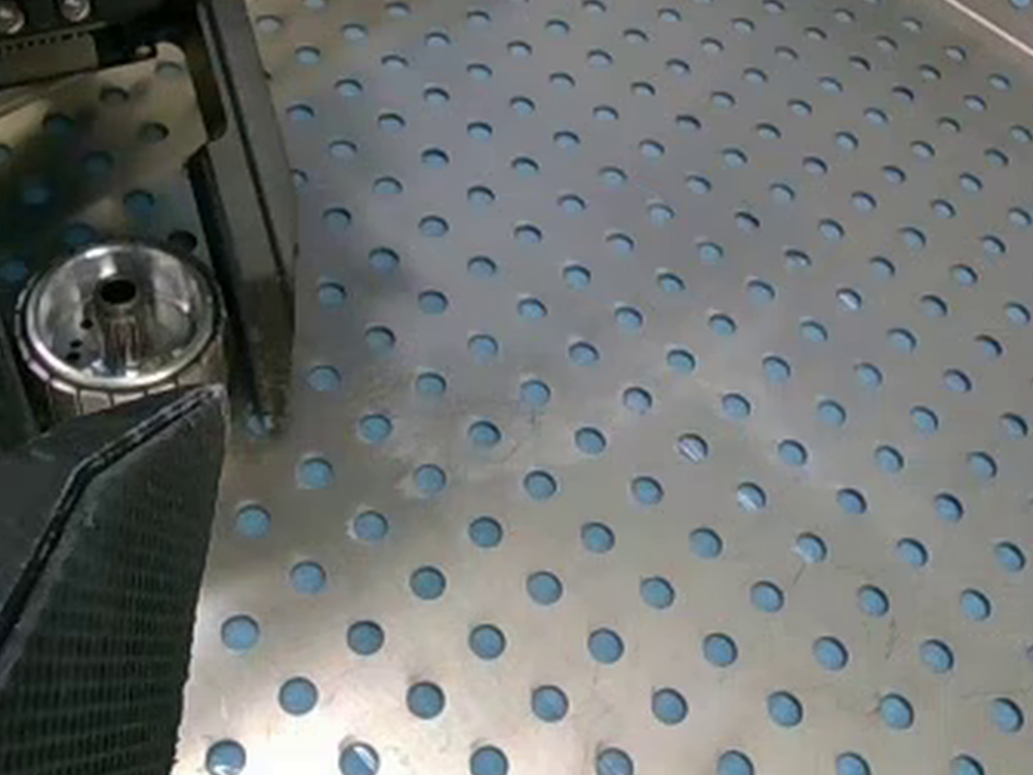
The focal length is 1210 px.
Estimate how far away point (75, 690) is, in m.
0.071
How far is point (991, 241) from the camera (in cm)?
29.5
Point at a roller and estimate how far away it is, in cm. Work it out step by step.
Position in the image: (118, 324)
Endpoints: (20, 345), (221, 298)
Span in the image = sqrt((221 - 20)^2 + (345 - 298)^2) = 206 px
Real span: about 3.5 cm
Depth = focal length * real span / span in the image = 1210 * 3.5 / 206 = 20.6 cm
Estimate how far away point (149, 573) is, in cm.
8.4
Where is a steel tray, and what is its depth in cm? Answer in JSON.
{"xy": [822, 355], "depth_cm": 26.2}
